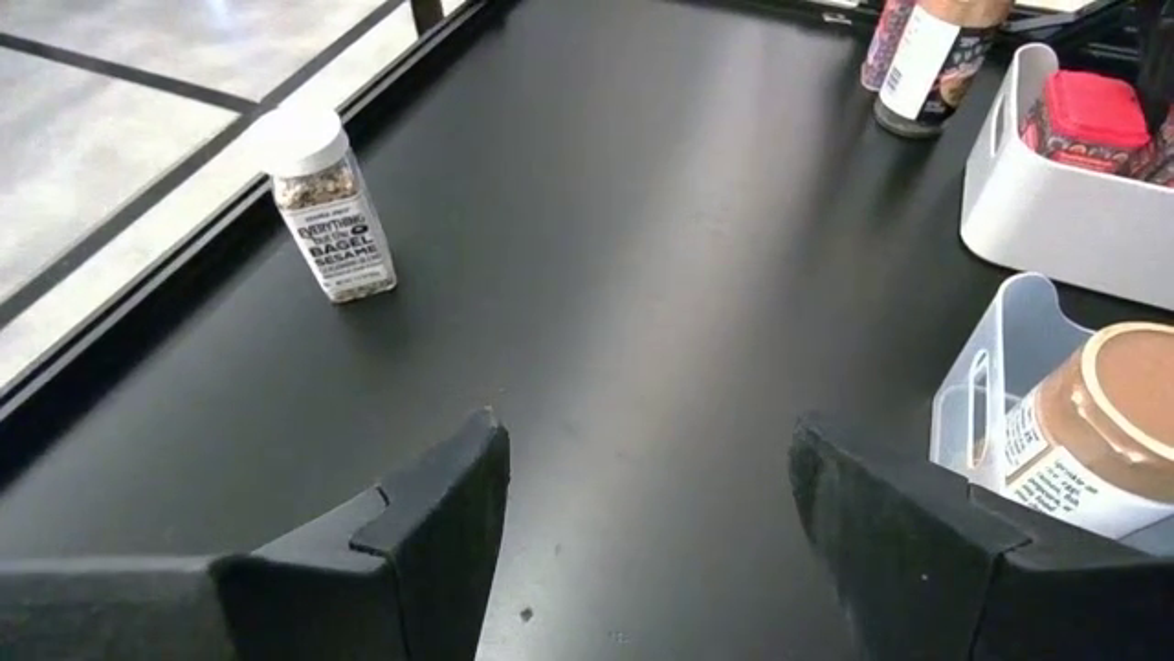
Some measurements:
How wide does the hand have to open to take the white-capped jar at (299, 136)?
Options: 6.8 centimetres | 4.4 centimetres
4.4 centimetres
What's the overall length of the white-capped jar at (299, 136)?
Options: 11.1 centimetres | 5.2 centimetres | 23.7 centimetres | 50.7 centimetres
11.1 centimetres
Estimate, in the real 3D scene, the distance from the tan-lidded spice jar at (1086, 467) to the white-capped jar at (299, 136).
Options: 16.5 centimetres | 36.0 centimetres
36.0 centimetres
